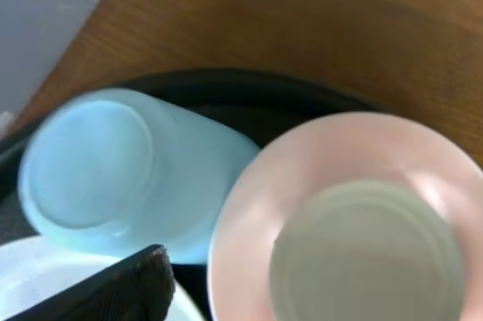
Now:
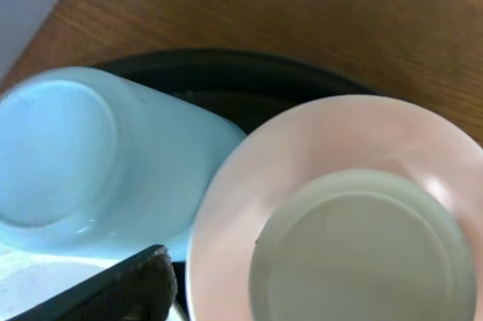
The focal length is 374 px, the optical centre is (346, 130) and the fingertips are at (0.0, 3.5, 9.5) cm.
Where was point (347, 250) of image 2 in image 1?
[353, 249]
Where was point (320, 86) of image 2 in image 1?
[326, 102]
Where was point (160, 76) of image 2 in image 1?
[179, 92]
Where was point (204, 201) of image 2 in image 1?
[223, 208]
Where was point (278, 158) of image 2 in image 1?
[290, 170]
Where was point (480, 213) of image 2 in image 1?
[471, 220]
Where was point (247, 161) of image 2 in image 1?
[261, 172]
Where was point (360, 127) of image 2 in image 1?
[364, 142]
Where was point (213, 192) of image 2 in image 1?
[232, 200]
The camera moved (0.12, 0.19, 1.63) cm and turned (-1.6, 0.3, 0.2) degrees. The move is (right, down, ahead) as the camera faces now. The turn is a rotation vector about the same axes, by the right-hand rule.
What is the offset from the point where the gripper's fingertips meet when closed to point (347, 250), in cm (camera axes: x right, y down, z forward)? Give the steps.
Match in image 1: (353, 249)
Lens distortion: small
Corrected for the turn = (353, 249) rotated by (1.6, -0.3, -0.2) degrees = (351, 238)
Disparity in y = 238 - 250 = -12 px
Pixels from centre = 238 - 130 = 108 px
Depth = (focal length * move down - pixels from centre * move ahead) / disparity = (374 * 0.19 - 108 * 1.63) / (-12) = (71.06 - 176.04) / (-12) = -104.98 / (-12) = 8.7 cm
Right of the camera = (x - centre x) * depth / focal length = (347 - 346) * 8.7 / 374 = 0.0 cm
Down from the camera = (y - centre y) * depth / focal length = (250 - 130) * 8.7 / 374 = 2.8 cm
From the fingertips = (right, down, depth) - fingertips = (0.0, 2.8, 8.7) - (0.0, 3.5, 9.5) = (0.0, -0.7, -0.8) cm
Would closing now pinch that exact spot? yes
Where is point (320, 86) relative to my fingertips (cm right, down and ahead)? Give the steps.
Match in image 1: (326, 102)
Lens distortion: small
Corrected for the turn = (326, 102) rotated by (1.6, -0.3, -0.2) degrees = (324, 92)
Disparity in y = 92 - 86 = 6 px, too small to triangulate
Depth by eye ≈ 18.5 cm
Right of the camera = (x - centre x) * depth / focal length = (320 - 346) * 18.5 / 374 = -1.3 cm
Down from the camera = (y - centre y) * depth / focal length = (86 - 130) * 18.5 / 374 = -2.2 cm
From the fingertips = (right, down, depth) - fingertips = (-1.3, -2.2, 18.5) - (0.0, 3.5, 9.5) = (-1.3, -5.7, 9.0) cm
Would closing now pinch that exact spot? no
